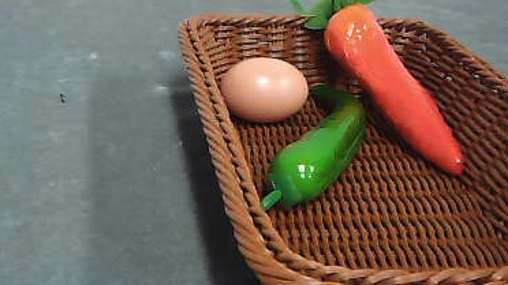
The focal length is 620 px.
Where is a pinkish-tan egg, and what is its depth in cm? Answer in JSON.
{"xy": [262, 89], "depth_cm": 40.4}
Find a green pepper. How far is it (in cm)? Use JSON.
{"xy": [317, 152], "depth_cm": 33.7}
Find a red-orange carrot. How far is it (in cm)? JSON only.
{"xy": [392, 89], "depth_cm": 40.0}
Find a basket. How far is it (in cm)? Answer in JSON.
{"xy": [385, 280], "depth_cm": 21.6}
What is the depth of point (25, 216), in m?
0.342
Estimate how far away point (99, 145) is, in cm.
41.1
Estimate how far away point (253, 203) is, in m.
0.254
